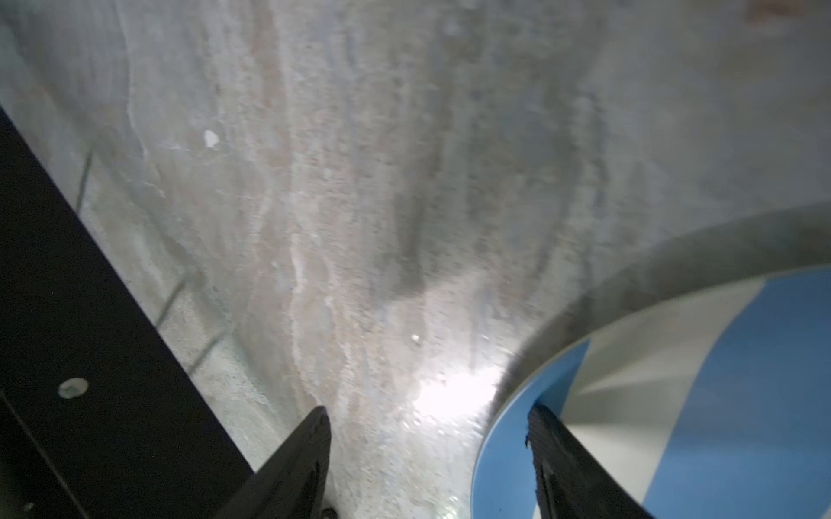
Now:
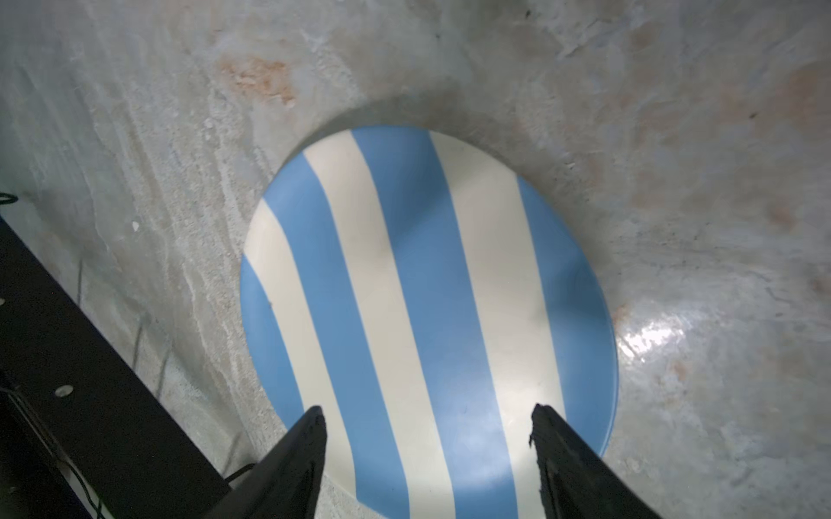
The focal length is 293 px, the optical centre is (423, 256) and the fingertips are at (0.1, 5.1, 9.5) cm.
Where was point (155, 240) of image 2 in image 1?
[247, 176]
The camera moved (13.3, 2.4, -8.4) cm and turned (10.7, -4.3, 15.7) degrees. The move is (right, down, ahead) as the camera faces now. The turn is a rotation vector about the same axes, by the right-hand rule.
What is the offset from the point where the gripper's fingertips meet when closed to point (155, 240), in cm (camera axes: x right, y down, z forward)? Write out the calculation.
In image 1: (247, 176)
Lens distortion: small
With the camera's turn undone = (247, 176) rotated by (-10.7, 4.3, -15.7) degrees = (271, 278)
Disparity in x = 271 - 155 = 116 px
Pixels from centre = 271 - 423 = -152 px
Depth = (focal length × move right - pixels from centre × move ahead) / disparity = (293 × 13.3 - (-152) × (-8.4)) / 116 = (3896.9 - 1276.8) / 116 = 2620.1 / 116 = 22.6 cm
Right of the camera = (x - centre x) × depth / focal length = (155 - 423) × 22.6 / 293 = -20.7 cm
Down from the camera = (y - centre y) × depth / focal length = (240 - 256) × 22.6 / 293 = -1.2 cm
Offset = (right, down, depth) - fingertips = (-20.7, -1.2, 22.6) - (0.1, 5.1, 9.5) = (-20.8, -6.3, 13.1) cm
Between the fingers? no
